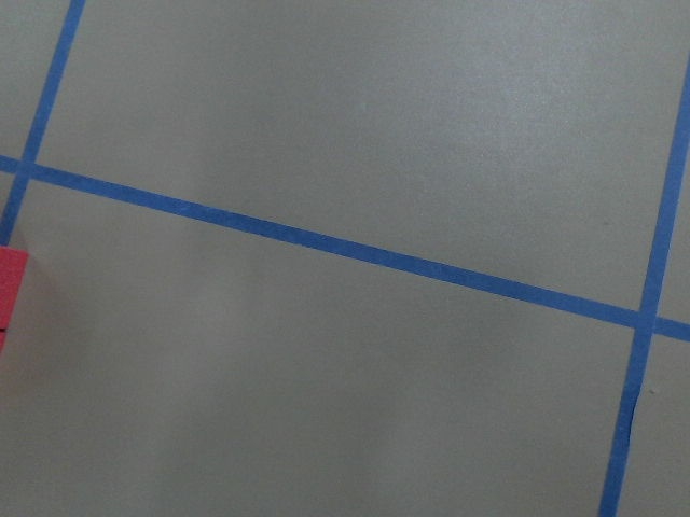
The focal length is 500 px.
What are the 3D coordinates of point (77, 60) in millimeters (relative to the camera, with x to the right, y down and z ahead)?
(-177, -129, 327)

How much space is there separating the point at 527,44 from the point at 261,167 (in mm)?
185

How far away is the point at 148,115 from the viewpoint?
1.051ft

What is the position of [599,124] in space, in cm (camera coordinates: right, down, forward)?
(15.7, -8.2, 30.6)

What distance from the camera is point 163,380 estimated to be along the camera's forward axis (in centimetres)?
30.2

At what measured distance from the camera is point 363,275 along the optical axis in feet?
0.99

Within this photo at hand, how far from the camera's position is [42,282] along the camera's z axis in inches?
12.27

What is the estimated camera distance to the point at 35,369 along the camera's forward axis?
0.31 metres

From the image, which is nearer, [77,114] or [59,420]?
[59,420]

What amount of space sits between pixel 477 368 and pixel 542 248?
0.271 feet

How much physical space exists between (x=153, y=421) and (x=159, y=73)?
0.722 ft

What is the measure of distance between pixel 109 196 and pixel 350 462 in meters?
0.22

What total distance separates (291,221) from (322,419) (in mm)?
121

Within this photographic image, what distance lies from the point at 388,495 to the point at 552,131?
0.787 feet

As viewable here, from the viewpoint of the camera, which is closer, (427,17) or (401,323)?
(401,323)

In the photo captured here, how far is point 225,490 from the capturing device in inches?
11.53

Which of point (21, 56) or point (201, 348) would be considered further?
point (21, 56)

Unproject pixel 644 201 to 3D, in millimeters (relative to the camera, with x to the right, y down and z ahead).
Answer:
(180, -33, 300)

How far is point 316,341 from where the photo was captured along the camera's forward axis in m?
0.30

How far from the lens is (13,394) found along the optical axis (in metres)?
0.30

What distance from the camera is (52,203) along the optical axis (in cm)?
31.7
